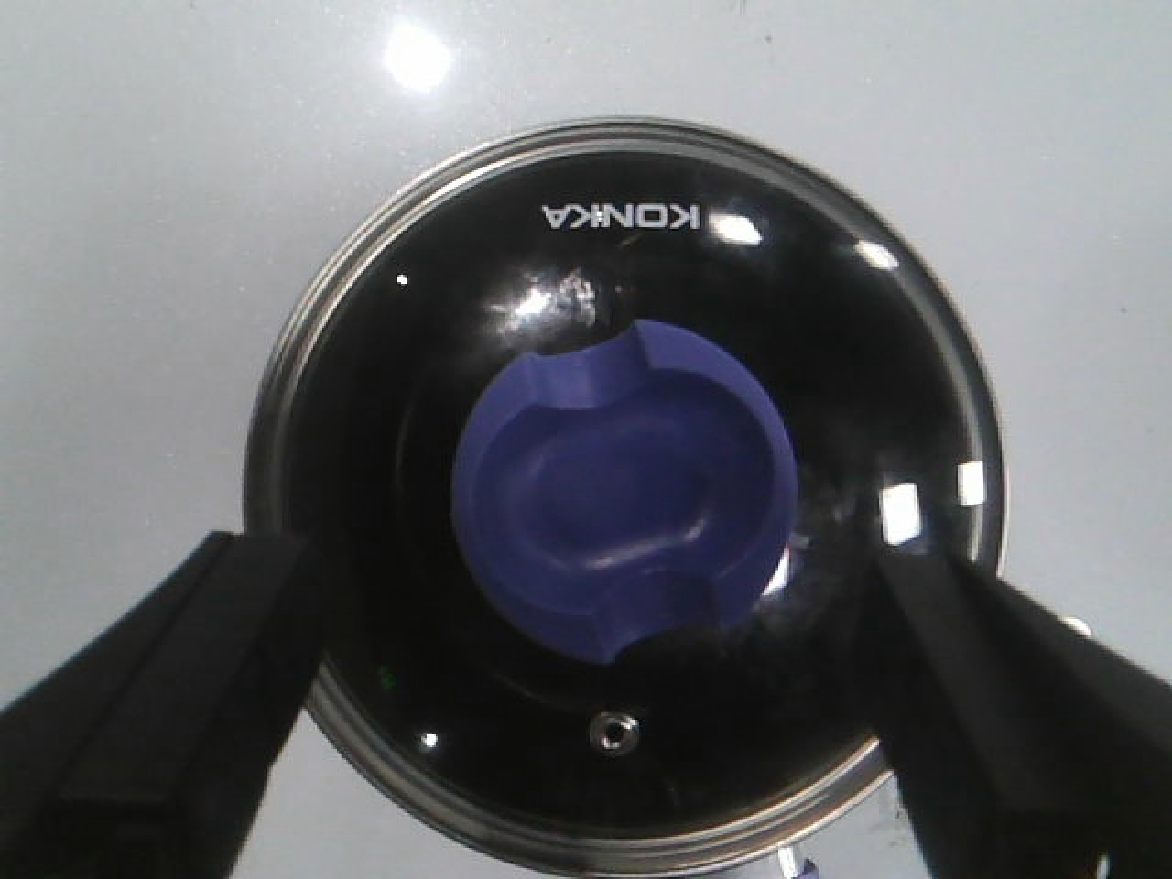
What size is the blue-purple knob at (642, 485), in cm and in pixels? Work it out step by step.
Actual size ≈ 6.0 cm
Endpoints: (458, 540), (788, 442)
Apparent size = √((788 − 458)² + (540 − 442)²) = 344 px
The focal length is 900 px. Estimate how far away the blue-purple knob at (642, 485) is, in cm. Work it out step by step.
Distance = focal length × actual size ÷ apparent size = 900 × 6.0 ÷ 344 = 15.7 cm
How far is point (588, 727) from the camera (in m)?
0.192
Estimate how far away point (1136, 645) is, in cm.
28.3
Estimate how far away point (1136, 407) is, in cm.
29.0
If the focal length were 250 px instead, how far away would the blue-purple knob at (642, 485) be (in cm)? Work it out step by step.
Distance = focal length × actual size ÷ apparent size = 250 × 6.0 ÷ 344 = 4.4 cm
